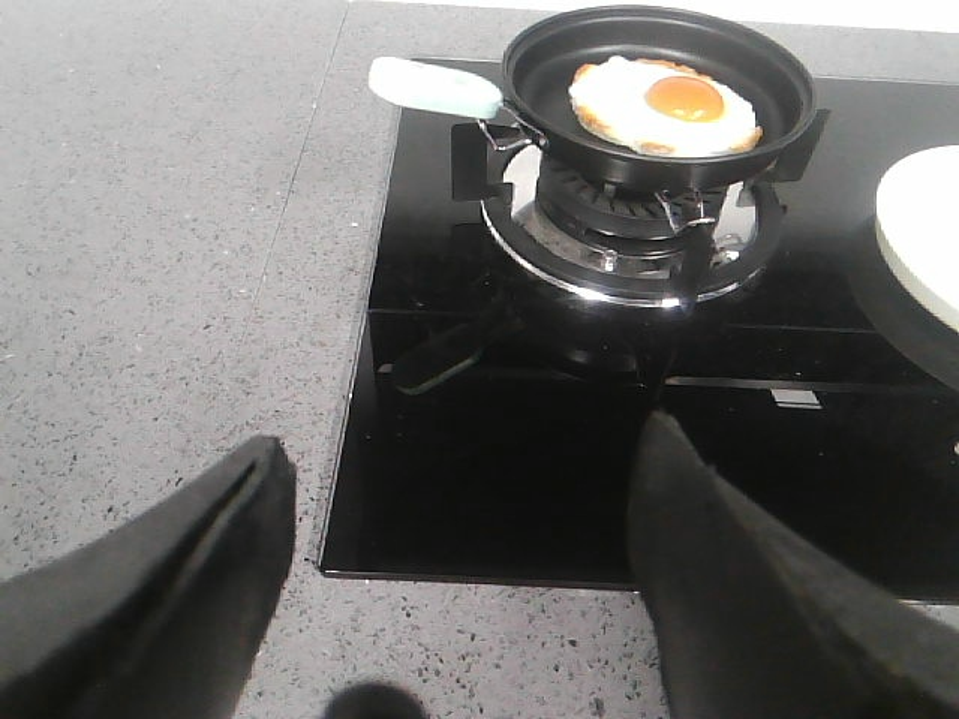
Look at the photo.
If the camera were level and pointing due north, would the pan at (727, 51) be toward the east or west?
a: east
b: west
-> a: east
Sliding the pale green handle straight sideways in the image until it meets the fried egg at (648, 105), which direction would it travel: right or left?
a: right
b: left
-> a: right
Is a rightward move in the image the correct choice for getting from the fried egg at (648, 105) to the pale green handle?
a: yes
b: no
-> b: no
